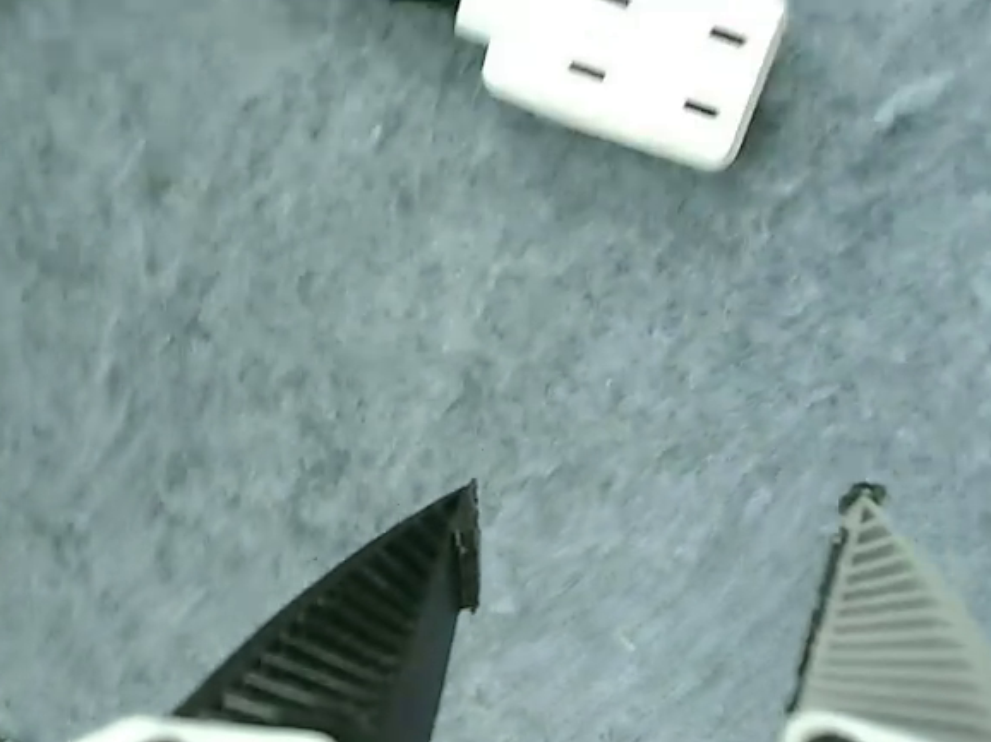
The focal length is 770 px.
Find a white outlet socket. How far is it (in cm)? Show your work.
Position in the image: (621, 62)
Edges: (482, 78), (767, 78)
Apparent size = 767 - 482 = 285 px
Real size: about 5.0 cm
Distance = focal length * real size / apparent size = 770 * 5.0 / 285 = 13.5 cm
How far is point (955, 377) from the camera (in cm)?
17.1
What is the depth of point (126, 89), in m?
0.16
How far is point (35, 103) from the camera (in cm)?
16.6
